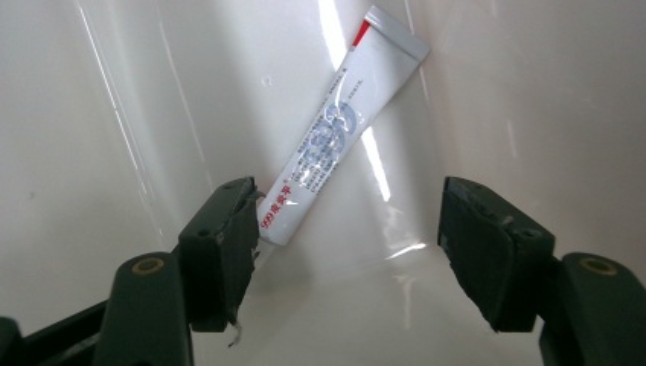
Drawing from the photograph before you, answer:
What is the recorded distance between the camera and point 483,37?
161 mm

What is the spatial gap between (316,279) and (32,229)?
12.0cm

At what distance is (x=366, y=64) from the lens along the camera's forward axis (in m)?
0.15

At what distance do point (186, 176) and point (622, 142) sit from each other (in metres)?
0.23

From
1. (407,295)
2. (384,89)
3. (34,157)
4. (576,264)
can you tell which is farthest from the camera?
(407,295)

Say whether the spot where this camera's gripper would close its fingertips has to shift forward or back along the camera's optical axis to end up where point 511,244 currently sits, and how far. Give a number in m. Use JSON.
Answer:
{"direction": "back", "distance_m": 0.043}

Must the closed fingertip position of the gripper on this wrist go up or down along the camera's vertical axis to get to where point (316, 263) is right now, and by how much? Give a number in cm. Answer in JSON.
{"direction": "down", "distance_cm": 3.6}

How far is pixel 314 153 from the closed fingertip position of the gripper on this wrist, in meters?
0.06

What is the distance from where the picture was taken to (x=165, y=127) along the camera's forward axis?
16.1cm

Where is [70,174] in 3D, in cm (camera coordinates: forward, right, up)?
(13.6, -10.4, 0.3)

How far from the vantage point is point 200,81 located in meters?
0.16

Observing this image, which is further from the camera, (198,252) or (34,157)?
(34,157)

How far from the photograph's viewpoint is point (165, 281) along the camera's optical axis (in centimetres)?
6.2

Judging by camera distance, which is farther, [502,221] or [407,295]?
[407,295]

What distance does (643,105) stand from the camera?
0.558ft

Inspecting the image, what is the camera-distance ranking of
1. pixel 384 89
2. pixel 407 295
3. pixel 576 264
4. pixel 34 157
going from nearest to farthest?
pixel 576 264 < pixel 34 157 < pixel 384 89 < pixel 407 295

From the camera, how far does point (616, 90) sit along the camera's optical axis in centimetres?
16.8

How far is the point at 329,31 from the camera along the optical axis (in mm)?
158

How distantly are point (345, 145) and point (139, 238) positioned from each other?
0.11m

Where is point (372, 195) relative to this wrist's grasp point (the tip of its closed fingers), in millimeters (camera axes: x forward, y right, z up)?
(58, 17, 0)

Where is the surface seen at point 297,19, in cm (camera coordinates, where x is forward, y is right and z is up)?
(15.6, -1.2, 7.7)

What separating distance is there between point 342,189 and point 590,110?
0.441 feet

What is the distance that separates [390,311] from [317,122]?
4.29 inches

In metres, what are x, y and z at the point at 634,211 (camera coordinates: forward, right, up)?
(0.178, 0.169, -0.015)

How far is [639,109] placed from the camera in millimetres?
170

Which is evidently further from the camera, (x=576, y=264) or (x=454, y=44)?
(x=454, y=44)

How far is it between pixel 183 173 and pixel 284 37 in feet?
0.27
